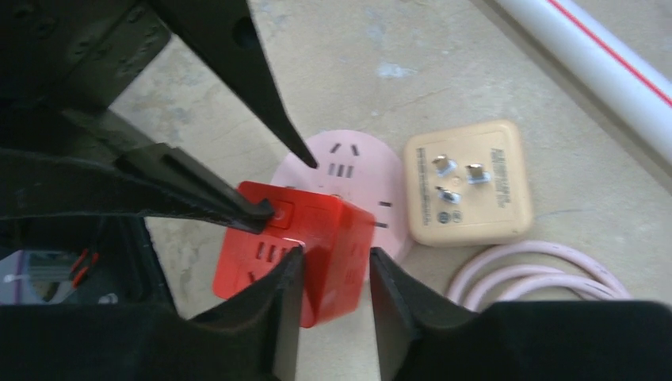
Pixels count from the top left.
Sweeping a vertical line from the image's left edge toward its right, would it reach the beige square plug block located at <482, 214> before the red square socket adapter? no
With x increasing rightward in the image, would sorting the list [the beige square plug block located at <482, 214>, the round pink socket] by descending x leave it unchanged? yes
